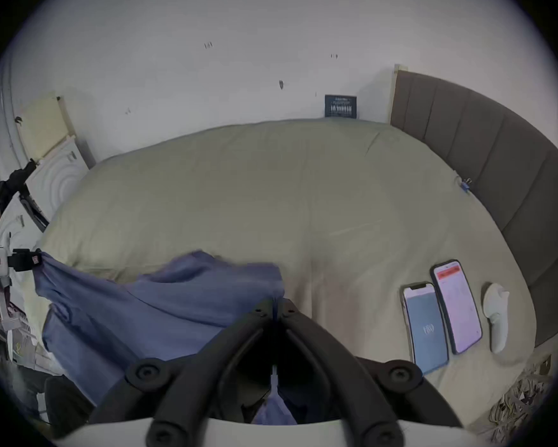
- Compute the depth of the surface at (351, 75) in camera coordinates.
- 26.2 in.
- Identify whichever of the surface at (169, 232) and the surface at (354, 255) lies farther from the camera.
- The surface at (169, 232) sits farther back.
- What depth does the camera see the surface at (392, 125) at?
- About 27.9 in from the camera.
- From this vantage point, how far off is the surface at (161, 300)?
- The depth is 7.6 in.
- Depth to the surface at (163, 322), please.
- Maybe 7.0 in.
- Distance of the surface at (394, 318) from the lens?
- Approximately 7.9 in.
